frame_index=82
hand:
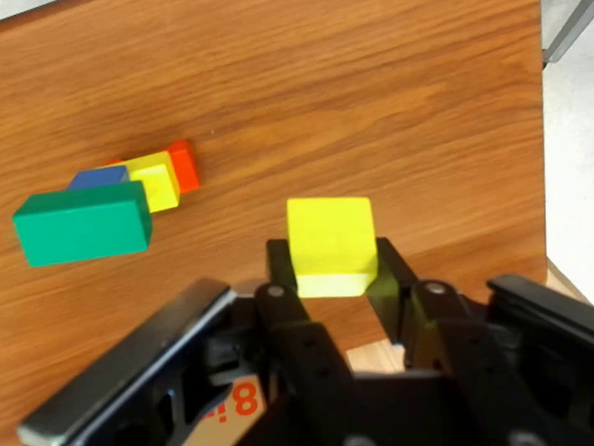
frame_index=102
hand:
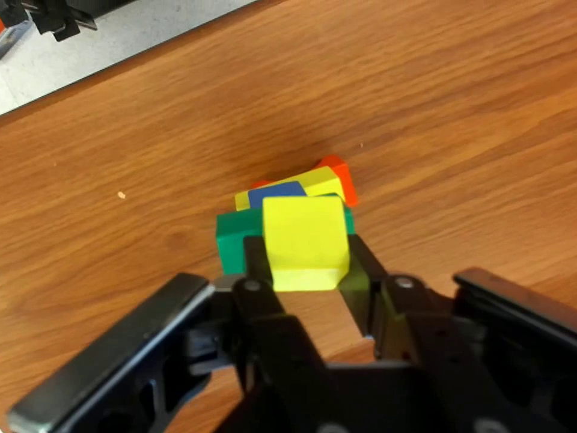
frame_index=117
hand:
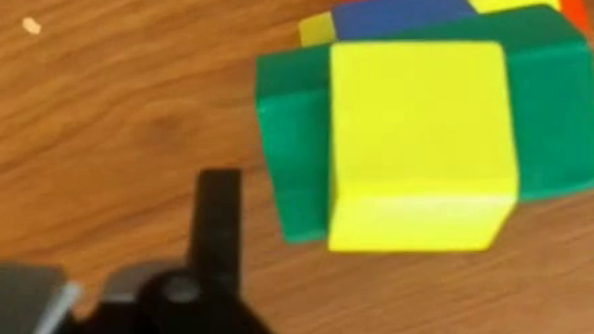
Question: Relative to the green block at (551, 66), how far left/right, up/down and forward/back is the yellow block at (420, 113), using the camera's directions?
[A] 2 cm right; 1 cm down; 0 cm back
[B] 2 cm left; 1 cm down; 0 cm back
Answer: B

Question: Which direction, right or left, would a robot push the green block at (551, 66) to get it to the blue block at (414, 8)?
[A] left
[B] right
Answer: A

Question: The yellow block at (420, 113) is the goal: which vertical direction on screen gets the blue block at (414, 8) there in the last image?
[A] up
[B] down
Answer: B

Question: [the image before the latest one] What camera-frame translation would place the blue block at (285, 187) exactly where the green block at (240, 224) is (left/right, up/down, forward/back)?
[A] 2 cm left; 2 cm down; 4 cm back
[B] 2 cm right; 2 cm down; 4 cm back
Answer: A

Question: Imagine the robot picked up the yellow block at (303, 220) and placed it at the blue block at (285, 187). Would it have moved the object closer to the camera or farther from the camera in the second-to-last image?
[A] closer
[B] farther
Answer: B

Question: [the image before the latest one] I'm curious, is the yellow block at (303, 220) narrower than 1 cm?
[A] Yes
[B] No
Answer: B

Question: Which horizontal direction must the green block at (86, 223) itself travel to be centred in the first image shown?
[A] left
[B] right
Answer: B

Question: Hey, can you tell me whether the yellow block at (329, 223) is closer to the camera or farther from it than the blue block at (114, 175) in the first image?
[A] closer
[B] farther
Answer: A

